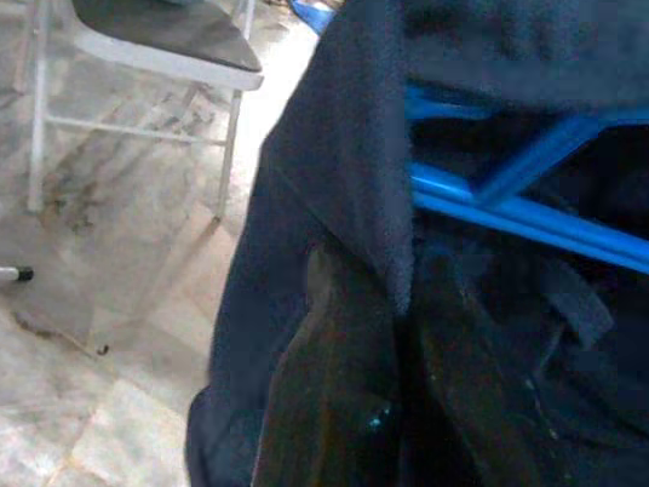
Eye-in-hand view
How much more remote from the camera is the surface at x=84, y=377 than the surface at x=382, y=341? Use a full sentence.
The extra depth of the surface at x=84, y=377 over the surface at x=382, y=341 is 76 centimetres.

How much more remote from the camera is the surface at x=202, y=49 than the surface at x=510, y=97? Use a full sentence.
The extra depth of the surface at x=202, y=49 over the surface at x=510, y=97 is 83 centimetres.

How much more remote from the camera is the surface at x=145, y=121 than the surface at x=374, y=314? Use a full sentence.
The extra depth of the surface at x=145, y=121 over the surface at x=374, y=314 is 127 centimetres.

